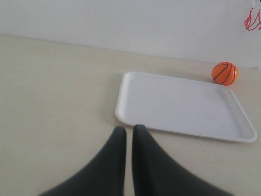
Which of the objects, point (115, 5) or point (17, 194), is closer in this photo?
point (17, 194)

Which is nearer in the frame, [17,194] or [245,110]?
[17,194]

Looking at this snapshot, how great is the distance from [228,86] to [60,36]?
1.590 feet

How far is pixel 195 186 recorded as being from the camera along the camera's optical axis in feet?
0.205

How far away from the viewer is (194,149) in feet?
1.225

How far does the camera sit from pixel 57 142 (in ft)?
1.138

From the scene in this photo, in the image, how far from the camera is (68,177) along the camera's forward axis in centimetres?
30.0

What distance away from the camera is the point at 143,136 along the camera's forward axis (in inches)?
3.99

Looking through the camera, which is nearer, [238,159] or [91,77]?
[238,159]

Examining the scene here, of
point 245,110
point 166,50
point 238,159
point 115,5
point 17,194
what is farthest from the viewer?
point 166,50

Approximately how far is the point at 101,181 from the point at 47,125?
13.22 inches

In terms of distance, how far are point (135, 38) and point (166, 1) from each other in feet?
0.422

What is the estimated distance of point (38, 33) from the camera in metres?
0.654

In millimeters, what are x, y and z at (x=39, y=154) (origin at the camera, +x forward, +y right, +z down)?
(324, -130, 81)

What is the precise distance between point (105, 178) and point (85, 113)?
0.354 m

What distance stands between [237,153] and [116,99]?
0.791 ft

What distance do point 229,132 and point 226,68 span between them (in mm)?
199

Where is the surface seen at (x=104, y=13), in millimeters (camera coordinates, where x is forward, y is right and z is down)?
(608, -70, -232)

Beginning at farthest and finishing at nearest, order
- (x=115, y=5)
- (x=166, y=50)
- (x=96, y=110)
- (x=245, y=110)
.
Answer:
(x=166, y=50) → (x=115, y=5) → (x=245, y=110) → (x=96, y=110)

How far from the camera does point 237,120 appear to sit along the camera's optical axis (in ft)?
1.489

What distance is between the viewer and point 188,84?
552 millimetres

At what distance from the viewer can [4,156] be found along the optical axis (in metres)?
0.315

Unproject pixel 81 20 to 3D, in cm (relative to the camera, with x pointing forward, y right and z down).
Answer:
(62.3, -13.6, -21.8)
